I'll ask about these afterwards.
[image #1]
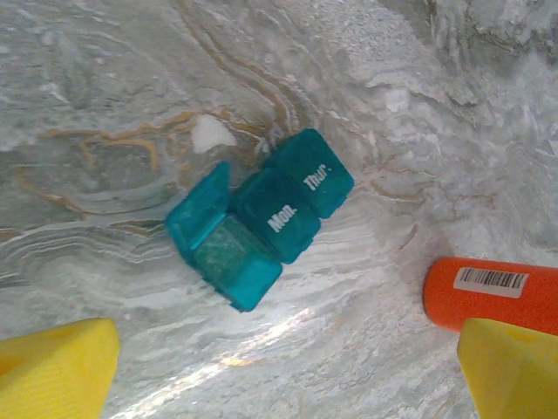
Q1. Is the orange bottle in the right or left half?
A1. right

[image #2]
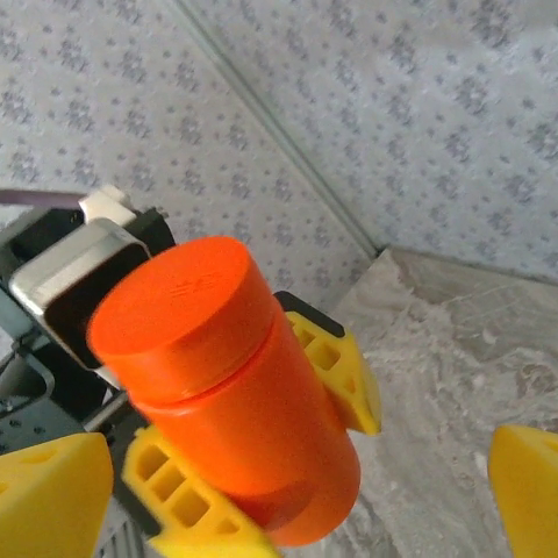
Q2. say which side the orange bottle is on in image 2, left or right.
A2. left

